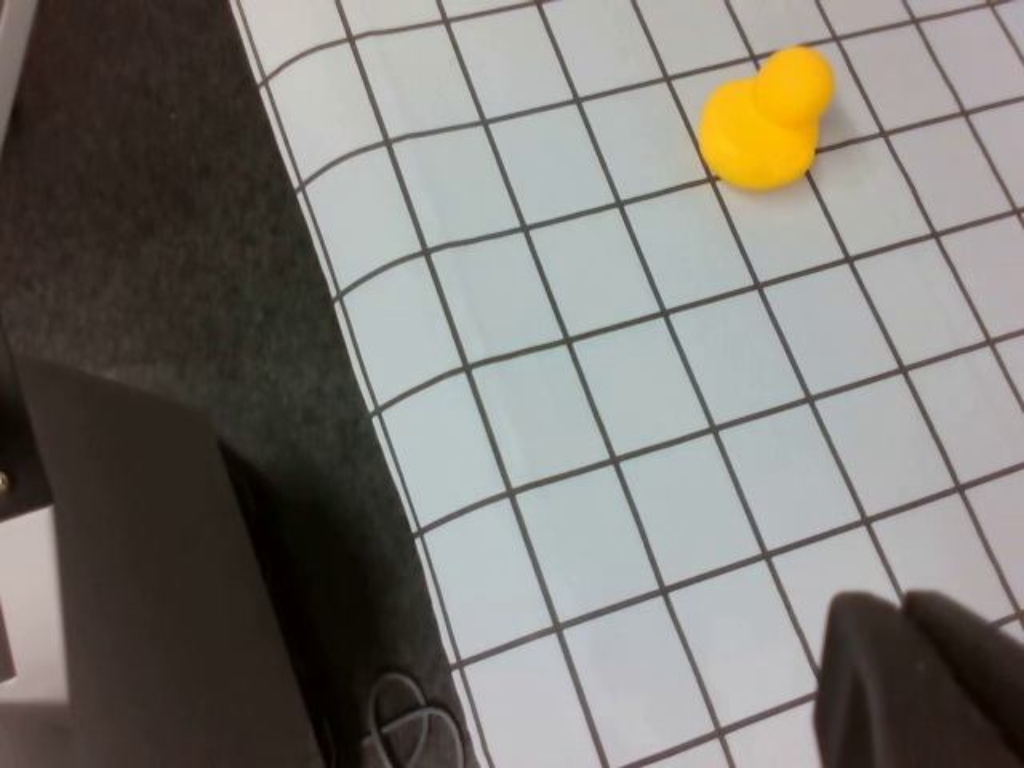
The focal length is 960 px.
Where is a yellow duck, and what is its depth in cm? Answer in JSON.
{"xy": [768, 116], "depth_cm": 37.5}
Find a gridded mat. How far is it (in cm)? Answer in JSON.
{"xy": [642, 402], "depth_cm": 36.2}
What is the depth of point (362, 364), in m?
0.355
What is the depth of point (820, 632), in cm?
34.6
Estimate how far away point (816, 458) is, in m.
0.364
